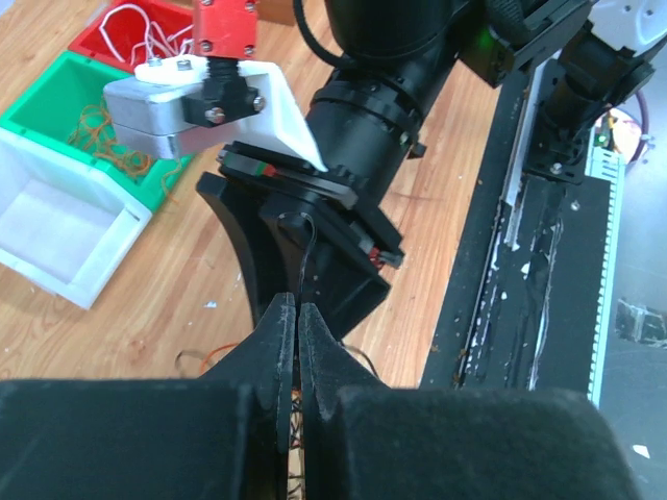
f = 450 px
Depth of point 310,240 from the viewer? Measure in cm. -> Around 19.3 centimetres
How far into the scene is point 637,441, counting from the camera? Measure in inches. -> Around 17.4 inches
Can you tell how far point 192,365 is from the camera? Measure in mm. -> Around 434 millimetres
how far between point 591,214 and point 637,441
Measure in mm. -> Around 246 millimetres
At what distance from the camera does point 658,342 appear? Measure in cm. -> Around 48.4 centimetres
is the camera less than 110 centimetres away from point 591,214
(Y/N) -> Y
